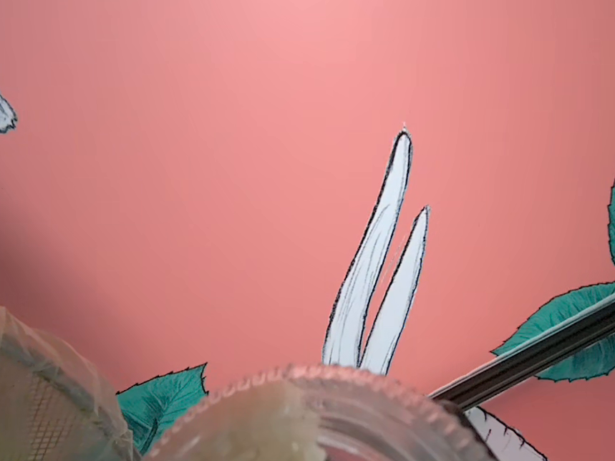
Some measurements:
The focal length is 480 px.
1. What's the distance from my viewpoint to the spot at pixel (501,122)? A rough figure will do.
499 millimetres
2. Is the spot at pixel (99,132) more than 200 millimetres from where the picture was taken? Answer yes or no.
Yes
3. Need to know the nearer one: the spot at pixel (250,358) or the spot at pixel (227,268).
The spot at pixel (227,268)
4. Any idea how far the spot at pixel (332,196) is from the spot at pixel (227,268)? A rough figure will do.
121 millimetres
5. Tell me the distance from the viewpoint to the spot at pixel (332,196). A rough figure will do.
475 millimetres
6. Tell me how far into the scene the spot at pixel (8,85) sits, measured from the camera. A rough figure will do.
330 millimetres
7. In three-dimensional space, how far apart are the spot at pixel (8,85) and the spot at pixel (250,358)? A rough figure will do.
341 millimetres
